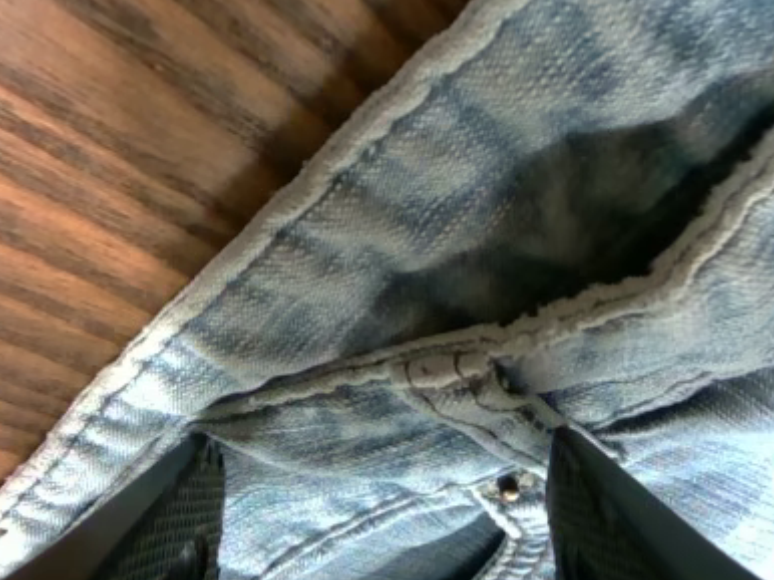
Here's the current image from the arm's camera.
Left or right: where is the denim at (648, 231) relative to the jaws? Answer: I'm going with right.
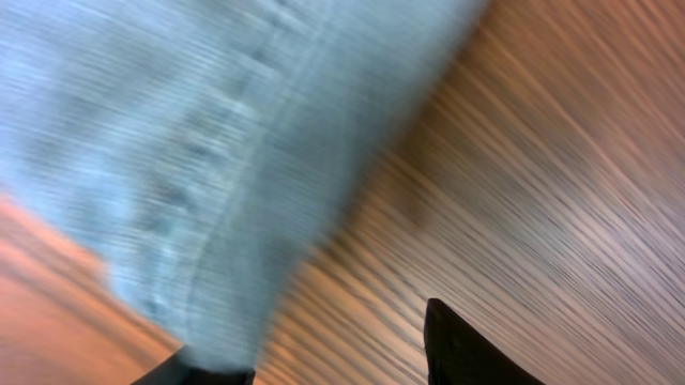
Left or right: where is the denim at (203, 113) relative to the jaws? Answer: I'm going with left.
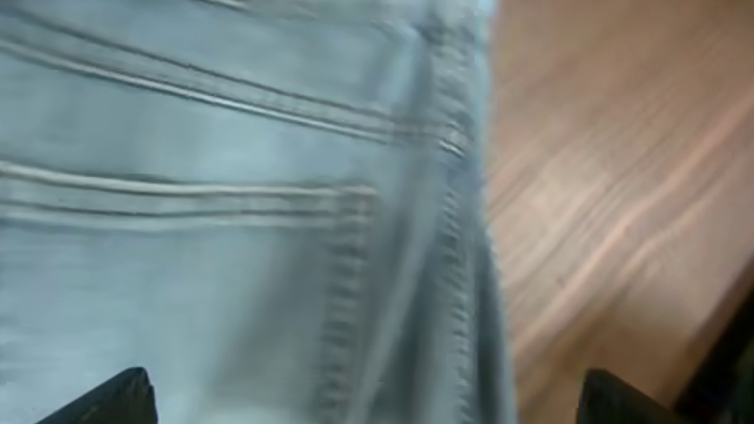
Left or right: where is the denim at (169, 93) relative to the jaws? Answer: I'm going with left.
